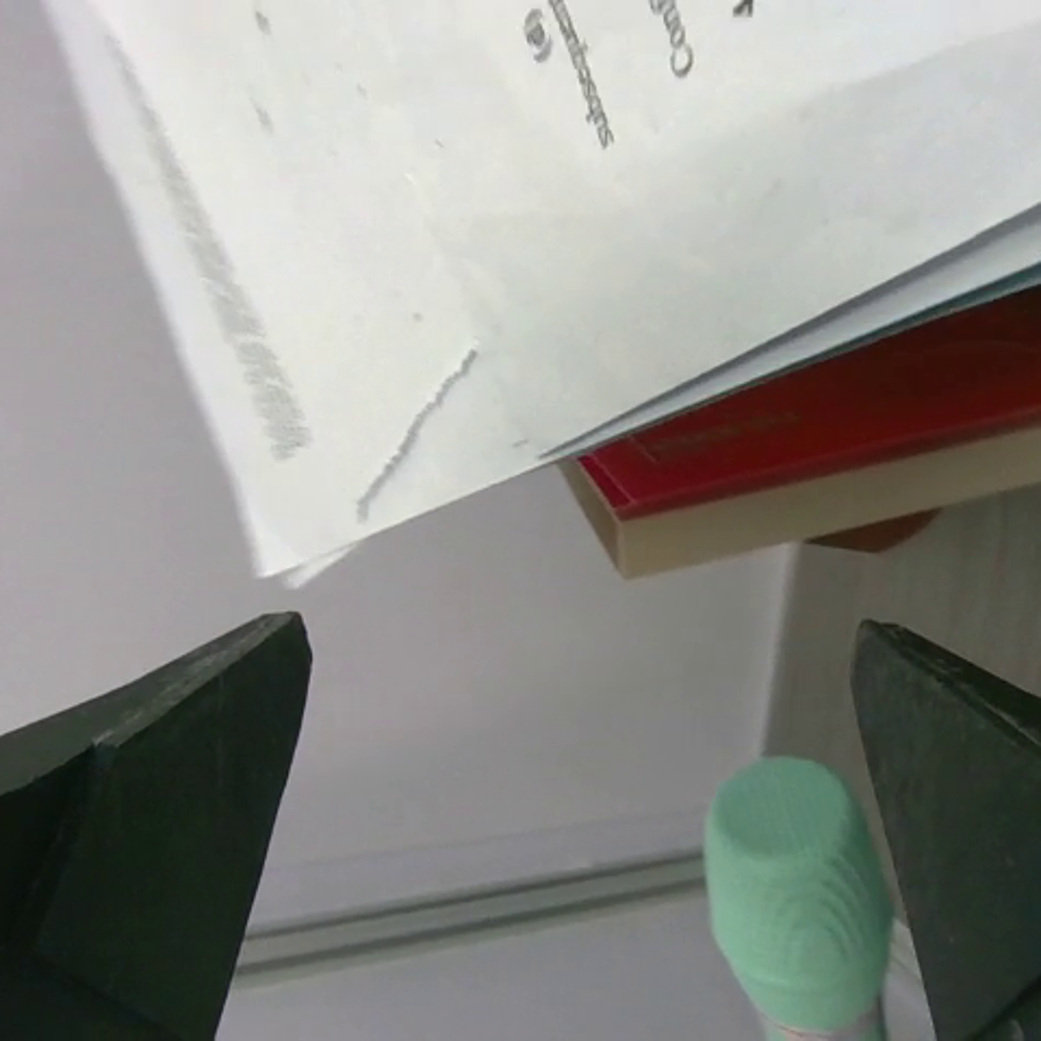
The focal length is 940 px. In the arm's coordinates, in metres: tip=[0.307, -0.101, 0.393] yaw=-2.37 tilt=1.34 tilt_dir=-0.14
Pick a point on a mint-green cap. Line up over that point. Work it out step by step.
Mint-green cap: pixel (790, 888)
Going straight down, the gripper lands: right of the image
Gap right in the image ≈ -0.043 m
Gap up in the image ≈ -0.064 m
Image right, in the arm's axes = (cos(yaw), sin(yaw)) = (cos(-2.37), sin(-2.37)) = (-0.717, -0.697)
Image up, in the arm's axes = (-sin(yaw), cos(yaw)) = (0.697, -0.717)
Move = gap right × image right + gap up × image up = -0.043 × (-0.717, -0.697) + (-0.064) × (0.697, -0.717) = (-0.014, 0.076) m
Goal = tip + move = (0.307, -0.101) + (-0.014, 0.076) = (0.293, -0.025) m
Distance to move = √((-0.014)² + 0.076²) = 0.077 m
Lined up already (within 0.02 m)? 0.077 ≥ 0.02, so no
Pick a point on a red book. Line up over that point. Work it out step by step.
Red book: pixel (890, 413)
Going straight down, the gripper lands: right of the image
Gap right in the image ≈ -0.116 m
Gap up in the image ≈ 0.057 m
Image right, in the arm's axes = (cos(yaw), sin(yaw)) = (cos(-2.37), sin(-2.37)) = (-0.717, -0.697)
Image up, in the arm's axes = (-sin(yaw), cos(yaw)) = (0.697, -0.717)
Move = gap right × image right + gap up × image up = -0.116 × (-0.717, -0.697) + 0.057 × (0.697, -0.717) = (0.123, 0.040) m
Goal = tip + move = (0.307, -0.101) + (0.123, 0.040) = (0.430, -0.061) m
Distance to move = √(0.123² + 0.040²) = 0.129 m
Lined up already (within 0.02 m)? 0.129 ≥ 0.02, so no
